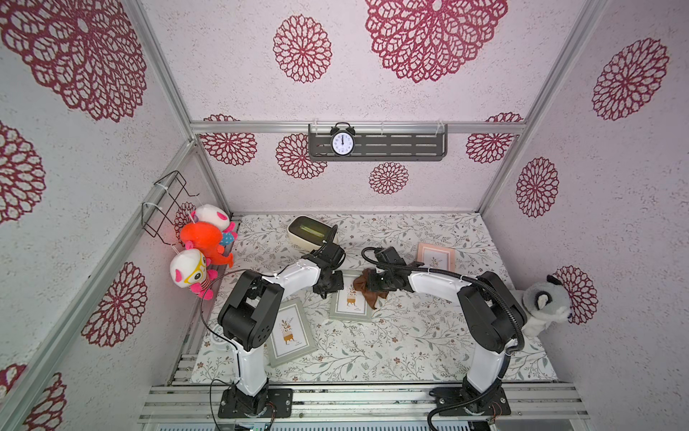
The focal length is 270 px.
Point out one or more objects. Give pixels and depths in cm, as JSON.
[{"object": "aluminium base rail", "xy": [310, 401], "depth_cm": 76.7}]
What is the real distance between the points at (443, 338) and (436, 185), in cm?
63.6
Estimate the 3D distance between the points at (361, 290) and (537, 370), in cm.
58.5
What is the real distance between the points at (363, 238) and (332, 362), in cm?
51.8
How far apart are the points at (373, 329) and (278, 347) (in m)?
0.31
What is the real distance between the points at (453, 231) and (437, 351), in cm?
54.1
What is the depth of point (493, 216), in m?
1.20
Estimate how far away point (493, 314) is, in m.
0.50
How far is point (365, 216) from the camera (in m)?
1.24
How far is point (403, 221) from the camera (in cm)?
121.3
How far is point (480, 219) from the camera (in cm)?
122.7
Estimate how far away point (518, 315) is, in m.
0.51
